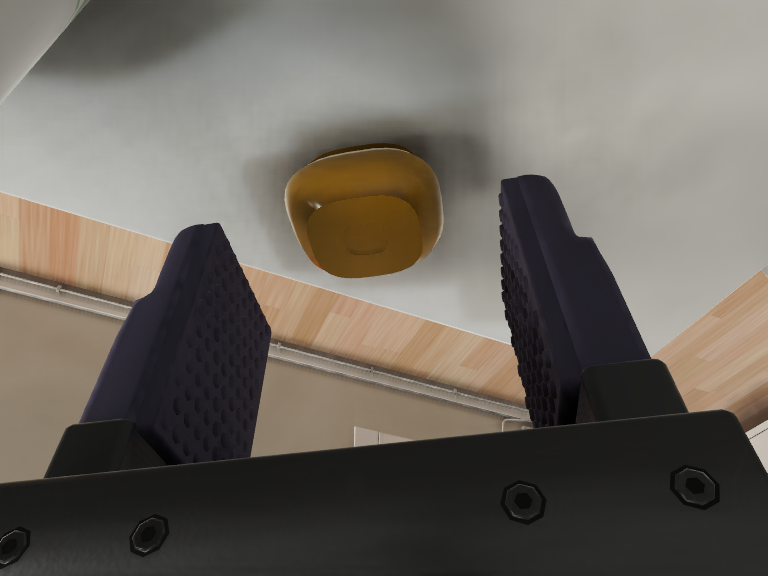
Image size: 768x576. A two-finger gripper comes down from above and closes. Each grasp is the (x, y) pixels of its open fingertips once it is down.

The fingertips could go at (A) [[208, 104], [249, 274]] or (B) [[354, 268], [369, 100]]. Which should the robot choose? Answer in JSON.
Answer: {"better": "B", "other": "misses"}

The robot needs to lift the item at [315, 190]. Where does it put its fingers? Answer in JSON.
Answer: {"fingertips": [[253, 197], [477, 187]]}

